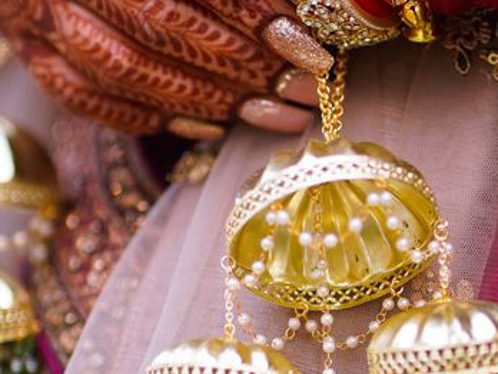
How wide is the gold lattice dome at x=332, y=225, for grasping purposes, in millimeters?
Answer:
57 mm wide.
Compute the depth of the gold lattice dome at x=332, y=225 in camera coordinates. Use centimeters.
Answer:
Around 74.1 cm.
